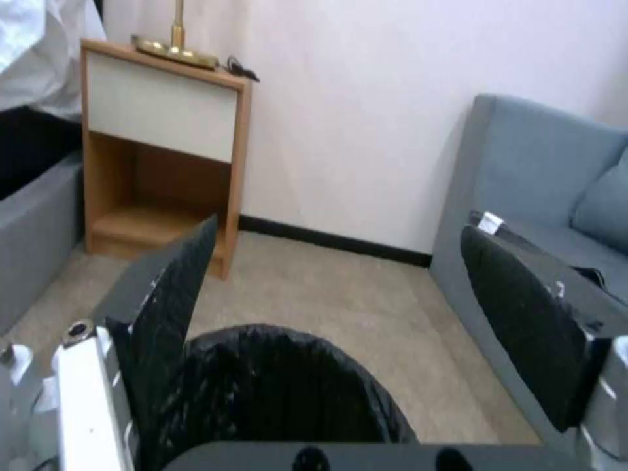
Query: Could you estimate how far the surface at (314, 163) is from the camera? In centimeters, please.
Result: Depth: 124.3 centimeters.
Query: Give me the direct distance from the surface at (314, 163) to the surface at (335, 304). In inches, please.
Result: Straight line: 17.4 inches.
